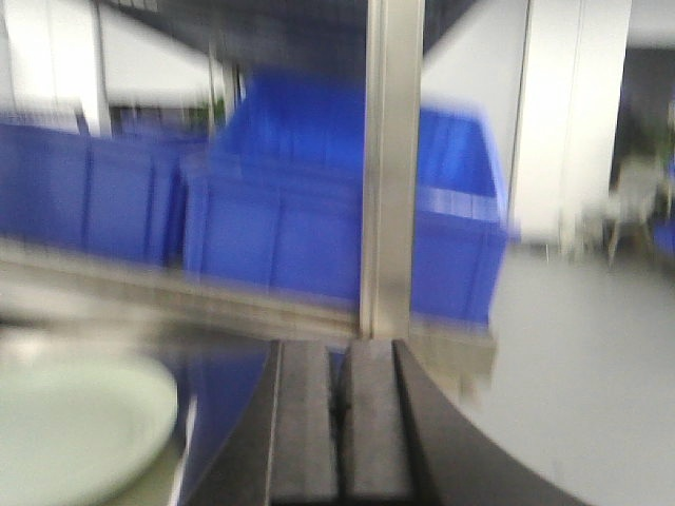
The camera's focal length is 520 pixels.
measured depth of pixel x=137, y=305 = 28.0 inches.
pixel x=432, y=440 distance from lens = 3.1 inches.
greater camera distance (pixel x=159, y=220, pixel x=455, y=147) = Pixel x=455, y=147.
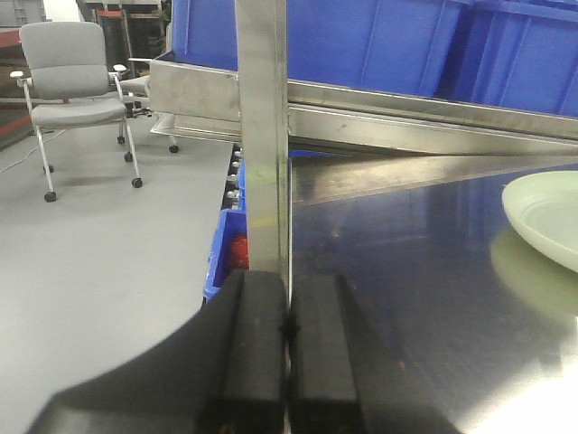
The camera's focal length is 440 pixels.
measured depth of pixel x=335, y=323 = 3.6 inches.
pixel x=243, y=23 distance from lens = 18.8 inches.
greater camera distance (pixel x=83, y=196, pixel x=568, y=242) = Pixel x=83, y=196.
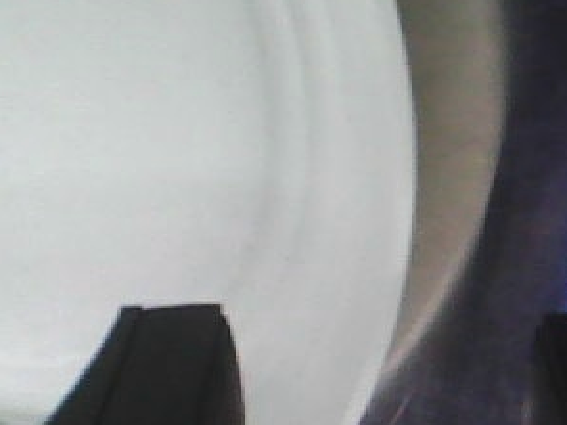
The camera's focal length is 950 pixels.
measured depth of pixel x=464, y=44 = 6.7 inches.
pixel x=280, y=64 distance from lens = 7.1 inches.
